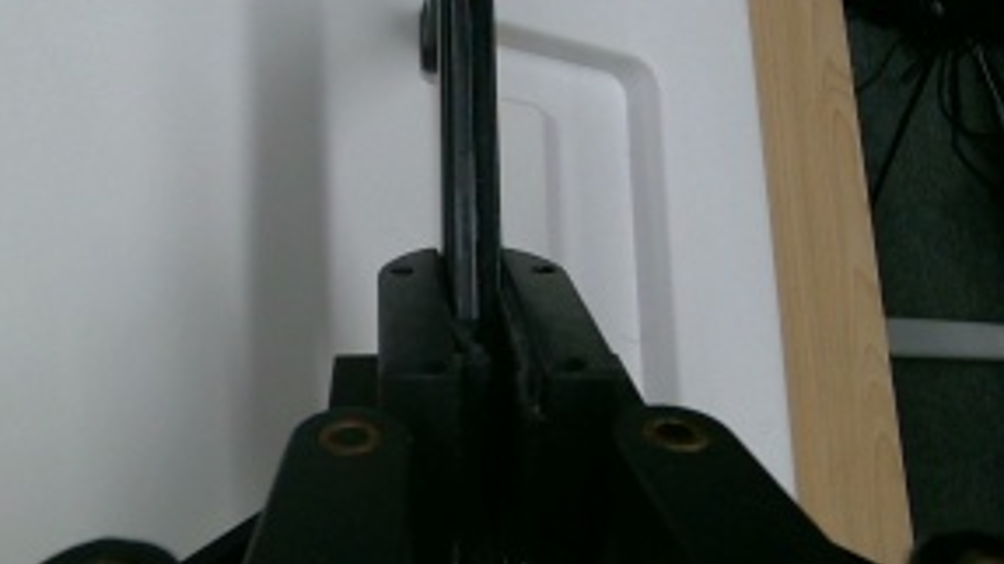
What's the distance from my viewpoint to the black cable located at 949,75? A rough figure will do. 137cm
